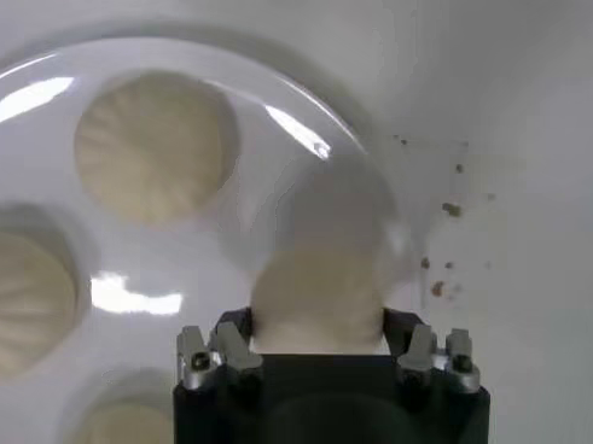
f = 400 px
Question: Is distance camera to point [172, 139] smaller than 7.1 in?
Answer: No.

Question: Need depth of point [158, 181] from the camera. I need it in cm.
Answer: ~25.6 cm.

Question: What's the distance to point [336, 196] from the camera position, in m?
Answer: ~0.272 m.

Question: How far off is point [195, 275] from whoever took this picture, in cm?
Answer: ~26.5 cm.

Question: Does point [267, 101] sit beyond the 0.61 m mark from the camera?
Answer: No.

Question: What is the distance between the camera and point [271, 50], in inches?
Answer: ~10.5 in.

